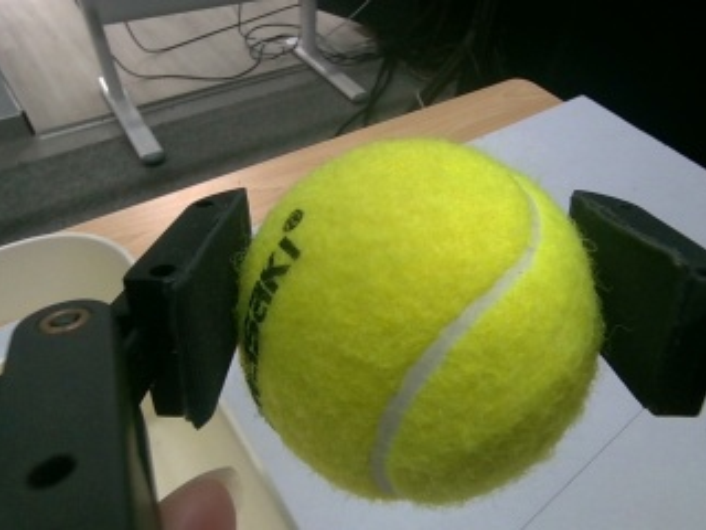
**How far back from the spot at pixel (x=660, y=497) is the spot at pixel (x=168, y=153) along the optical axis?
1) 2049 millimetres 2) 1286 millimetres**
2

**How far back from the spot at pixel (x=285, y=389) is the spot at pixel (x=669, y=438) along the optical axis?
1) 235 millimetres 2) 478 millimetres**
1

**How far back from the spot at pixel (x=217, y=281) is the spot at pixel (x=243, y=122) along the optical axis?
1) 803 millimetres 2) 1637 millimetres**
2

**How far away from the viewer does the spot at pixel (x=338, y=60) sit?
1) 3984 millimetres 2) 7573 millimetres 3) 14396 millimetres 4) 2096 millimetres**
4

